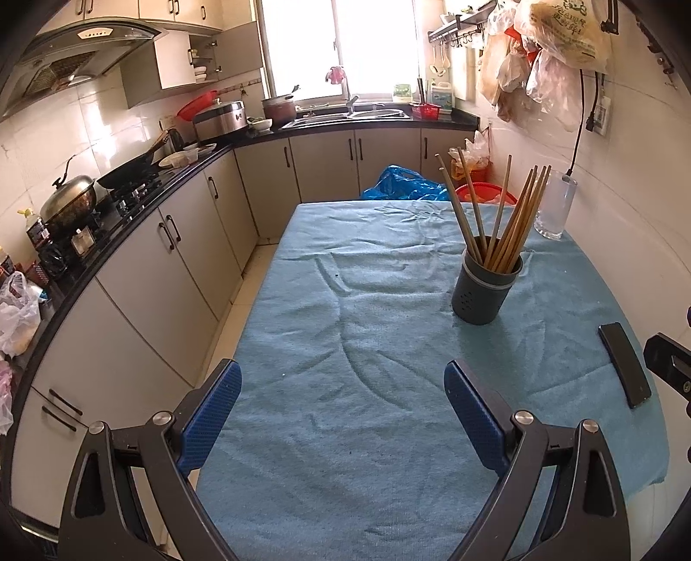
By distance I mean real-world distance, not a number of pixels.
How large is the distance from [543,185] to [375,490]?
1.314 ft

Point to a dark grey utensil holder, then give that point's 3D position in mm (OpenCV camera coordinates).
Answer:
(486, 287), at (174, 0, 291)

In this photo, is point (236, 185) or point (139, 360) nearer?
point (139, 360)

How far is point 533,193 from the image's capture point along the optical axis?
269 mm

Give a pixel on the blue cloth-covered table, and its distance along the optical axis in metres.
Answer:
(346,345), 0.339 metres

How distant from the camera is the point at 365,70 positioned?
1446mm

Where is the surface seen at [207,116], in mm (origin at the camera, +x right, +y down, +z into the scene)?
(-791, -996, 1155)

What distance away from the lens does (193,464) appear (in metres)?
0.063

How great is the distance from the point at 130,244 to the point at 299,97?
1.644 metres

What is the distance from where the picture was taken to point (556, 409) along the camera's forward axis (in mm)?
228

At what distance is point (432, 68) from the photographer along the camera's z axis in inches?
49.29

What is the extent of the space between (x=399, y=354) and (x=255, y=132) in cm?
161.8

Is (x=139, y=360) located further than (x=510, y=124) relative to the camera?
No

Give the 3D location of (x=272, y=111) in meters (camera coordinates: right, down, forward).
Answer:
(-0.478, -1.176, 1.448)

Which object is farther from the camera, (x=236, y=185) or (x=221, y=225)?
(x=236, y=185)

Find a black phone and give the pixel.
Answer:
(624, 365)

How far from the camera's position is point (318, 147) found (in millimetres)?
1340

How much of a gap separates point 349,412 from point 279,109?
181.8 centimetres

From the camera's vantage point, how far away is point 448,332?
0.339m

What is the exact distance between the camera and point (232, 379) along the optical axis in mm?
107
